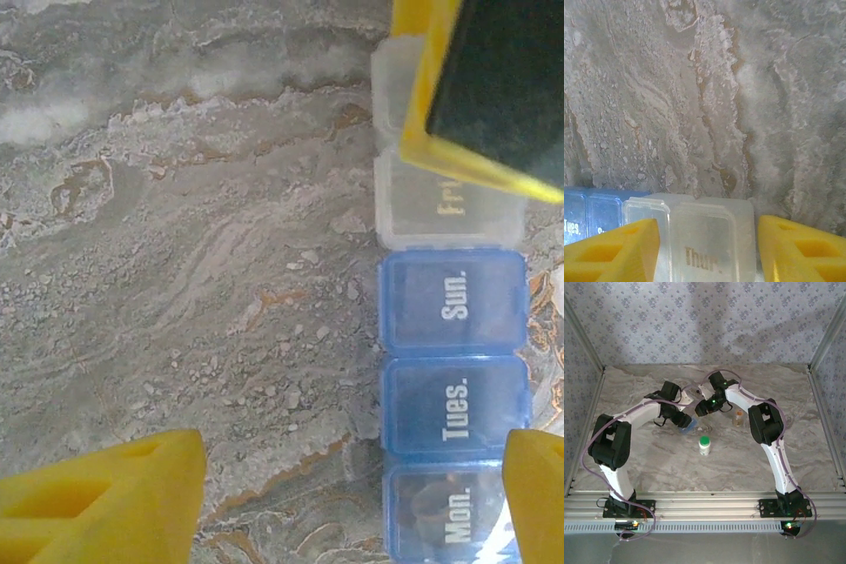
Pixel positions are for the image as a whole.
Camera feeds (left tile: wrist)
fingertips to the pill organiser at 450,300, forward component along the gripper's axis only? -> That'd be 41 mm.
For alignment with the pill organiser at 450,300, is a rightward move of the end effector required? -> yes
